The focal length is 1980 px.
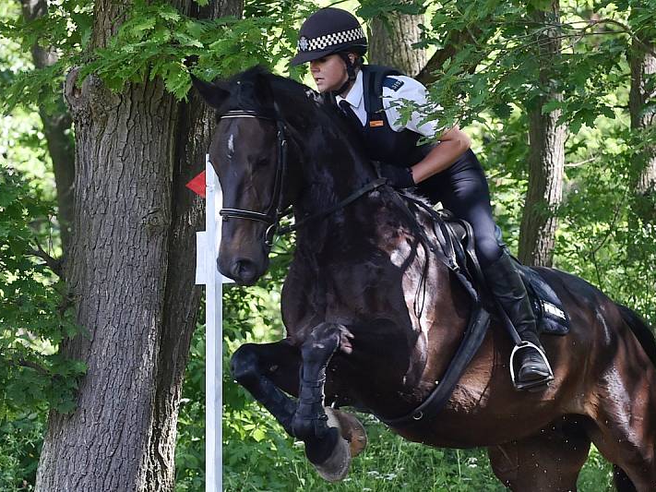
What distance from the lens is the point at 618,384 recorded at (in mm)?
12189

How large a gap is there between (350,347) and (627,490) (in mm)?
4451

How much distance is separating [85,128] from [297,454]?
16.3 feet

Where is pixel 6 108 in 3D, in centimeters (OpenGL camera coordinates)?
(-230, 98, -1418)

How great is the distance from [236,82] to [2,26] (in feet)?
19.7

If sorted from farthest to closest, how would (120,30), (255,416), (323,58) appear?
(255,416)
(120,30)
(323,58)

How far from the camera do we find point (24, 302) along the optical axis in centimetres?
1263

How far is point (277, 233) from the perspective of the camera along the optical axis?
910 cm

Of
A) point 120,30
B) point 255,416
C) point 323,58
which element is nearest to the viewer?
point 323,58

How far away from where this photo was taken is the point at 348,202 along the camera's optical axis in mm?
9438

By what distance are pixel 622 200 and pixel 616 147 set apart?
306cm

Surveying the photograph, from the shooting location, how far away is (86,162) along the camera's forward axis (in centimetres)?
1384

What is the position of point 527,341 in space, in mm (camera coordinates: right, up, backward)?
(1060, -505, -10544)

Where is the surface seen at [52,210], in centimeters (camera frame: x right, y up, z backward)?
(-188, 24, -1349)

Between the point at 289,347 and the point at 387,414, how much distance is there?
86 centimetres

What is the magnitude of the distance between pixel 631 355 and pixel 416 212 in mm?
2964

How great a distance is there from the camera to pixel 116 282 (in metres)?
13.5

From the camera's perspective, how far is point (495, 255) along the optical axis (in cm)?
1032

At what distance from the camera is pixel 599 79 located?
14.7m

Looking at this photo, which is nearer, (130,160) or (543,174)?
(130,160)

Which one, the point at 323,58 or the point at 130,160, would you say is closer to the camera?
the point at 323,58

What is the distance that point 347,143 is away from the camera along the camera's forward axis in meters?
9.69

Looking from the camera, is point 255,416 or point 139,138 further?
point 255,416
